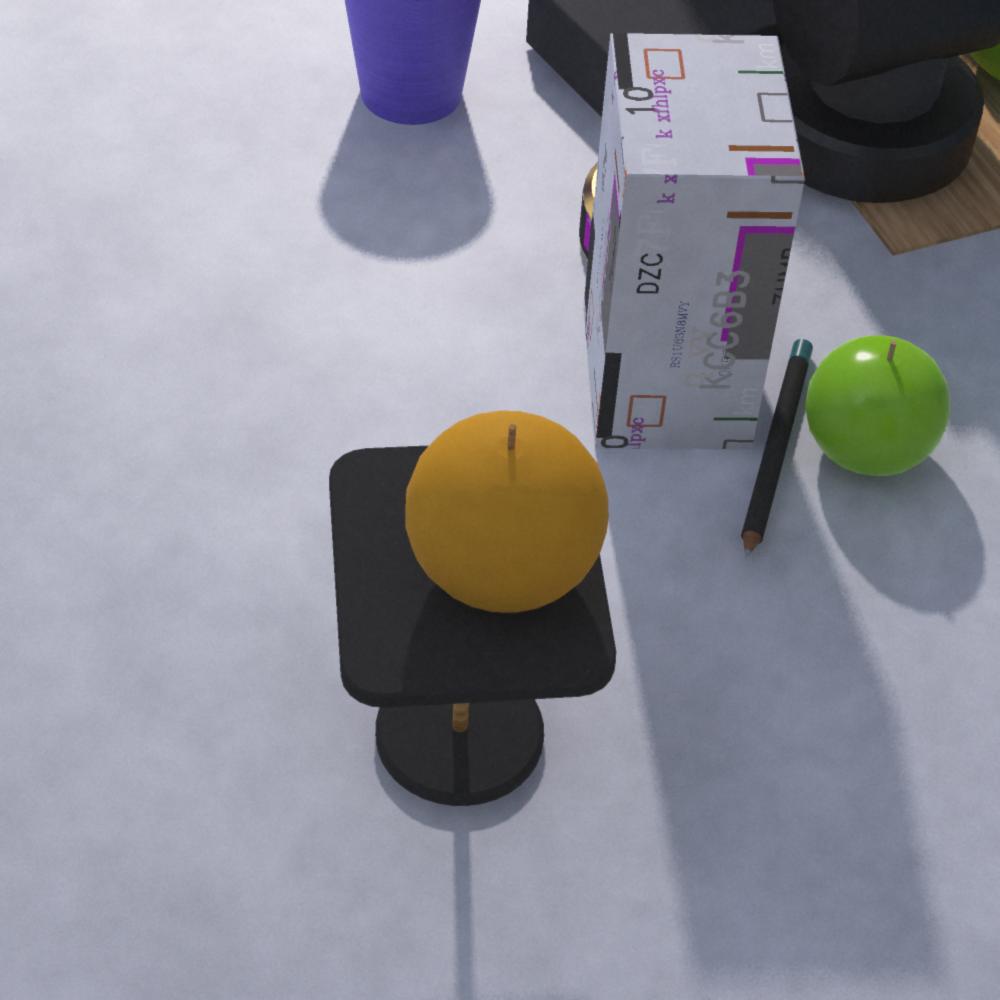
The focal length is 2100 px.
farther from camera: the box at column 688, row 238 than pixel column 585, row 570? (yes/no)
yes

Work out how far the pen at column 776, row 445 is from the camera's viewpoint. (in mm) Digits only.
936

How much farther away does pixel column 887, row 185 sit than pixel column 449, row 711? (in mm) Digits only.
208

